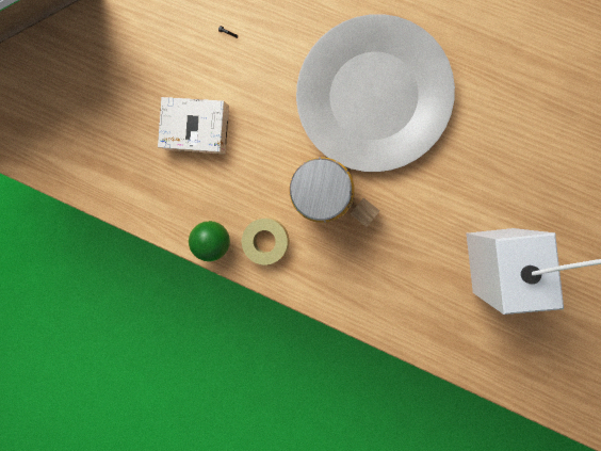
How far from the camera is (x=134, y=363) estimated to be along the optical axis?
1.32m

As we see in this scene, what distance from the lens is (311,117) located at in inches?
23.84

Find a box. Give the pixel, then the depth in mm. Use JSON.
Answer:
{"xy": [193, 125], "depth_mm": 613}

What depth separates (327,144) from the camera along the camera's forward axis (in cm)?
60.3

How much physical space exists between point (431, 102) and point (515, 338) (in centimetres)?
34.1

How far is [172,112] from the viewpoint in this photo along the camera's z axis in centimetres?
61.7

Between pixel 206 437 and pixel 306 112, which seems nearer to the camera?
pixel 306 112

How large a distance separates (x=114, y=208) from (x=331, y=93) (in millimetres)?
363

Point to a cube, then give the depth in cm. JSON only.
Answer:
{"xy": [364, 212], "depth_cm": 58.7}

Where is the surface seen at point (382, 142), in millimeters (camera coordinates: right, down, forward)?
(113, -116, 603)

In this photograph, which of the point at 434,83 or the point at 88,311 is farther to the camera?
the point at 88,311

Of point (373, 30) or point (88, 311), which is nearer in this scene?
point (373, 30)

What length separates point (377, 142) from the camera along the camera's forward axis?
604 mm

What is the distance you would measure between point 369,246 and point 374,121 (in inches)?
6.92

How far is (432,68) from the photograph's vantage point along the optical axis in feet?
1.92

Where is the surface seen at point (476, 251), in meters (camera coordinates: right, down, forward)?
(0.224, 0.032, 0.552)

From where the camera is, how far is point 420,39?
58.2cm

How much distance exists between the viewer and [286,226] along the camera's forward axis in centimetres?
63.0

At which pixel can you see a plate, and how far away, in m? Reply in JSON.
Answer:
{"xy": [375, 93], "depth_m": 0.603}

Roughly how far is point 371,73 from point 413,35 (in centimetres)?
7.3
